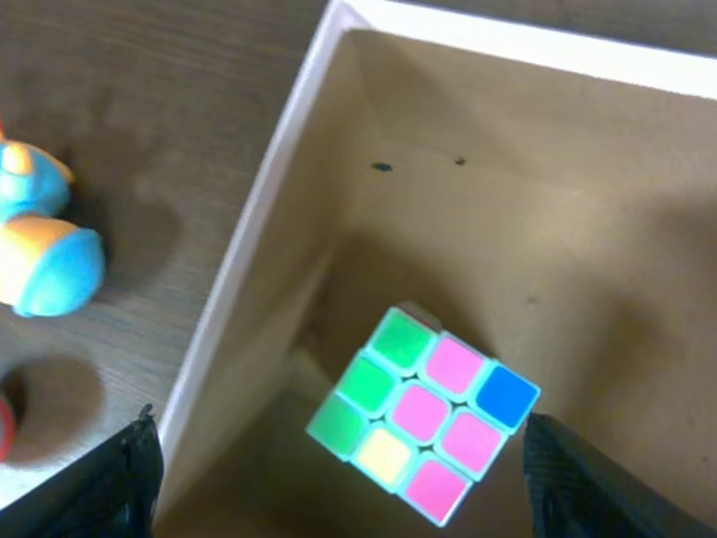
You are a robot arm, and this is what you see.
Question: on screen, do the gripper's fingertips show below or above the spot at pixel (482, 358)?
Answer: In the camera image, the gripper's fingertips are below the spot at pixel (482, 358).

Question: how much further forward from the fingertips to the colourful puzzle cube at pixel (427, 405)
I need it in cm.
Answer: Roughly 5.7 cm ahead of the tips.

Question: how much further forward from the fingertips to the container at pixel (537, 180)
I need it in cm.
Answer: Roughly 14.6 cm ahead of the tips.

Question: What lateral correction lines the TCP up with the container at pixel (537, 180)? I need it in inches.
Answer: Just about 3.7 in to the right.

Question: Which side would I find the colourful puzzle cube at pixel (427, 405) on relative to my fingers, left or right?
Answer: Right for the colourful puzzle cube at pixel (427, 405).

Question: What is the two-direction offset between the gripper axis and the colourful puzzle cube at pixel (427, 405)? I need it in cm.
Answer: You'd move 3.3 cm to the right and 3.8 cm down.

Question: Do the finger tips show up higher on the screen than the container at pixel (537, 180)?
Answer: No.

